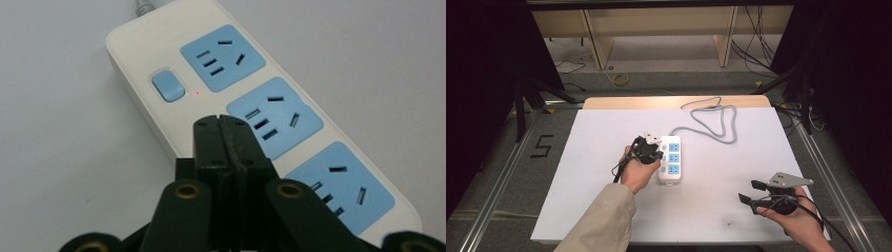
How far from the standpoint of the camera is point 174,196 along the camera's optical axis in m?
0.07

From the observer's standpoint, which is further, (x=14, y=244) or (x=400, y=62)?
(x=400, y=62)

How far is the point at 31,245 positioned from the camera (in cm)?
14.0

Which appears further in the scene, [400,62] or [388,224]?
[400,62]

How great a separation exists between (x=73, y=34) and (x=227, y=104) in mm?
125

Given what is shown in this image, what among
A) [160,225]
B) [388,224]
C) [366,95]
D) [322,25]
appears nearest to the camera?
[160,225]

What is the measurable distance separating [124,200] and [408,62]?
0.639 feet

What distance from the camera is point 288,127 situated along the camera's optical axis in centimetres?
14.6

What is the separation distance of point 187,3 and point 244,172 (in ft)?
0.44

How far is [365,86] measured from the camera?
198 millimetres

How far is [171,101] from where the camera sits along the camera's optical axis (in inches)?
5.84

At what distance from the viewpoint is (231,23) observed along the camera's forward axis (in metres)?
0.17

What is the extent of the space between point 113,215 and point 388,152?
0.15 m

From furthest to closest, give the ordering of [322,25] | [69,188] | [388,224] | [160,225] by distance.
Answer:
[322,25] → [69,188] → [388,224] → [160,225]

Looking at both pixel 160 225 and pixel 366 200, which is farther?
pixel 366 200

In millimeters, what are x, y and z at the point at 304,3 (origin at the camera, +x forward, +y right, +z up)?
(227, 58, 89)

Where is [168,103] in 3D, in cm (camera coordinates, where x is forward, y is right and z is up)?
(14.8, -2.7, 1.1)

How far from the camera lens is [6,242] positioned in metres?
0.14

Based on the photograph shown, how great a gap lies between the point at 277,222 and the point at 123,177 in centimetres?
11.3

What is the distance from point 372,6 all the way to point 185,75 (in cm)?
16.0

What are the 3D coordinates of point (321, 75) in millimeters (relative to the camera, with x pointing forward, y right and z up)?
(199, 61, 31)

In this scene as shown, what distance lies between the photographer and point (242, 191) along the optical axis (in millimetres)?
78

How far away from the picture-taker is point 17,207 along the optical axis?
0.15 m
